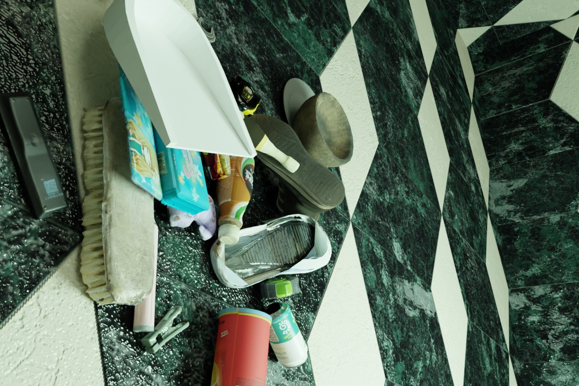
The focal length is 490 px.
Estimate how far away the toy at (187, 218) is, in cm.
73.9
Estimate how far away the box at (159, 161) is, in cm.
66.2
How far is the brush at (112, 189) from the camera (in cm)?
62.4
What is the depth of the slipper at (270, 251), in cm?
85.3
